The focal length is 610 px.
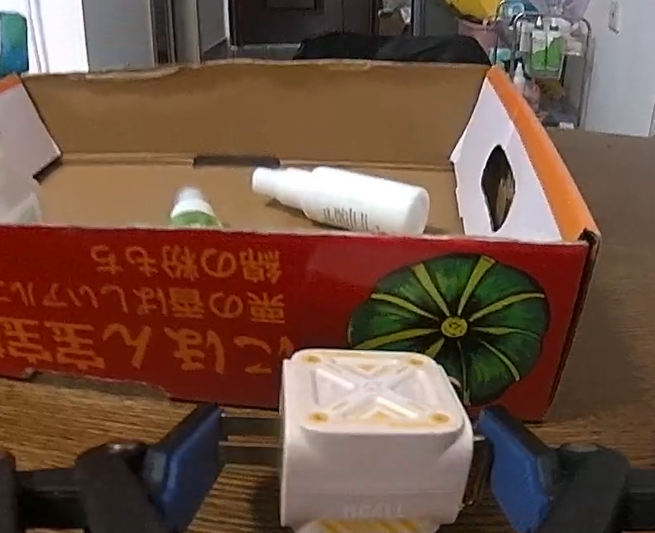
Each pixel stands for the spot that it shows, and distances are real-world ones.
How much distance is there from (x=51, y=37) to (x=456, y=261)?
107.87 inches

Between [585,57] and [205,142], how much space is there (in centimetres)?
161.7

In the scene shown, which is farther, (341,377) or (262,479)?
(262,479)

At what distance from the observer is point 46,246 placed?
0.17 meters

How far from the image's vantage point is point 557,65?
161.1 cm

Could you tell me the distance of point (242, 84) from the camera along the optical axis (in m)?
0.36

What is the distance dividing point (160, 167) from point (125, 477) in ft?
1.08

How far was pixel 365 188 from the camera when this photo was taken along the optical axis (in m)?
0.29

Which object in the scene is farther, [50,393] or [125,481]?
[50,393]

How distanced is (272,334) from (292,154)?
0.735 ft

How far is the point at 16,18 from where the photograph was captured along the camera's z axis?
38.7 centimetres

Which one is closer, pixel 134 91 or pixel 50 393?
pixel 50 393

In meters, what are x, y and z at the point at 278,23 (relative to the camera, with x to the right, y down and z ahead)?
(-0.376, -1.806, 4.314)

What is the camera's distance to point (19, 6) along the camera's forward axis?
229.4cm

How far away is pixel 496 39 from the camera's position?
75.57 inches

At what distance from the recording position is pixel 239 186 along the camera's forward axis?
0.36 meters

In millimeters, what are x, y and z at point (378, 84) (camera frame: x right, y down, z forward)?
(30, -109, 354)

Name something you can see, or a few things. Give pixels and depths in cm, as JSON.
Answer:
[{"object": "white cube", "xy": [376, 448], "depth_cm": 10.9}, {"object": "red cardboard box", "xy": [187, 304], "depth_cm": 17.7}, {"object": "small green bottle", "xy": [195, 209], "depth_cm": 27.3}, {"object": "spray bottle", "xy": [343, 197], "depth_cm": 29.2}]
